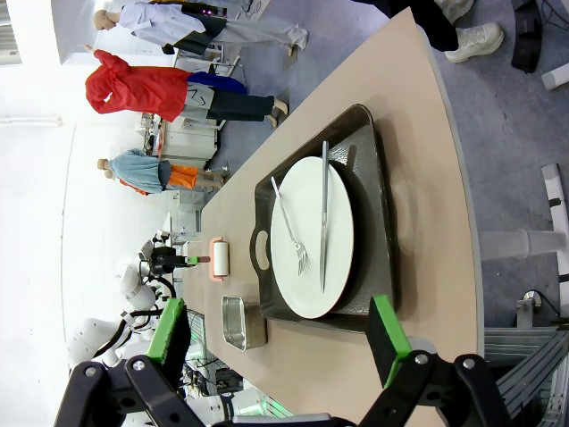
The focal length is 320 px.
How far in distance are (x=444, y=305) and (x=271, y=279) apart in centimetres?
41.8

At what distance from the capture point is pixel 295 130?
2.044ft

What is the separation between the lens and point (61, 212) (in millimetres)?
4070

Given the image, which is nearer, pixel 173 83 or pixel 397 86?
pixel 397 86

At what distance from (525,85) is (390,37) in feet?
2.934

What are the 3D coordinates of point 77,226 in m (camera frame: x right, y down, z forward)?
(-3.116, 0.181, 4.171)

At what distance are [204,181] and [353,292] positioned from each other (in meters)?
3.338

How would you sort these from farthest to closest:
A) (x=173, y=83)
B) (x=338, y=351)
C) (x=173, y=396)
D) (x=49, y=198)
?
(x=49, y=198), (x=173, y=83), (x=338, y=351), (x=173, y=396)

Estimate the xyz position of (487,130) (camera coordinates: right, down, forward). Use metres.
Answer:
(0.768, -0.317, 1.032)

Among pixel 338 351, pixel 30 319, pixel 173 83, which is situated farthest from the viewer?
pixel 30 319

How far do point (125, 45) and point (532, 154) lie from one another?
4.573 m

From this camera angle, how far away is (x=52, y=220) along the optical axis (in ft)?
13.055

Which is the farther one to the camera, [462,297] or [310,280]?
[310,280]

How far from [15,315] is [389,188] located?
5219 millimetres

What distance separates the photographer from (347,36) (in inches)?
70.28

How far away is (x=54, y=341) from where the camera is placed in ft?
11.724

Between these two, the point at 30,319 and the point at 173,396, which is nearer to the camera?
the point at 173,396

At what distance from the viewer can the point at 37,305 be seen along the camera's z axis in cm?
356.9

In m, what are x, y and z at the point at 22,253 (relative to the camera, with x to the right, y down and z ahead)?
(-3.857, 0.563, 3.620)

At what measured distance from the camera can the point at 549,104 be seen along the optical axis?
30.92 inches

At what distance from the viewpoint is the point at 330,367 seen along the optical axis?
1.550 feet

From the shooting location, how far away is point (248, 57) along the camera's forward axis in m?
3.473

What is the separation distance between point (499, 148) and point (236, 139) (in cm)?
292.9
